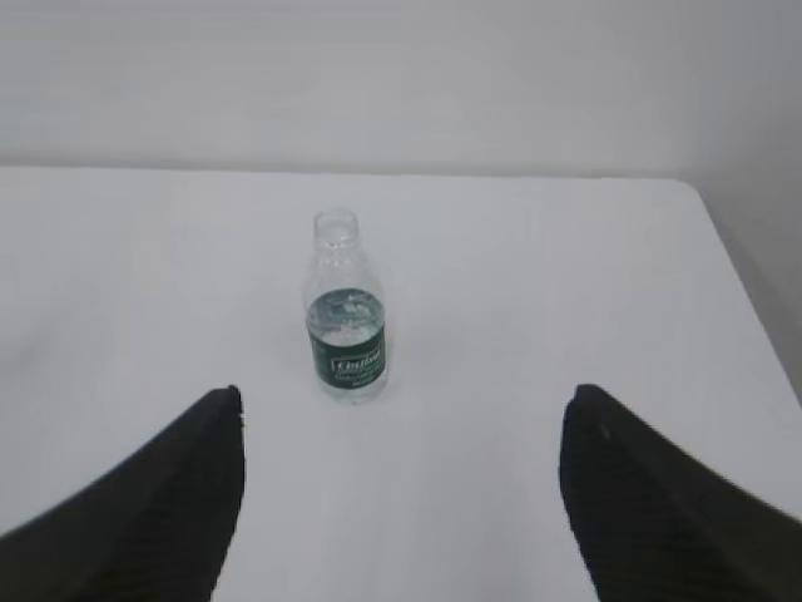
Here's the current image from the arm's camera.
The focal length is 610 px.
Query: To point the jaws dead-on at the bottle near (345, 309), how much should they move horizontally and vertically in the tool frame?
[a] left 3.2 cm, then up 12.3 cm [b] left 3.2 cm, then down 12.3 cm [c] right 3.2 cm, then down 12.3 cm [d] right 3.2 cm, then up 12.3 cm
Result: b
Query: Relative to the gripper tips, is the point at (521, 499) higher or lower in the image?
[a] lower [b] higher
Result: a
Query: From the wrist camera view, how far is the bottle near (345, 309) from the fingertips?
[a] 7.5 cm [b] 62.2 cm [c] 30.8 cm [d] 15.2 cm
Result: c
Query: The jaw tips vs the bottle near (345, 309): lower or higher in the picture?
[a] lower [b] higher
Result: a
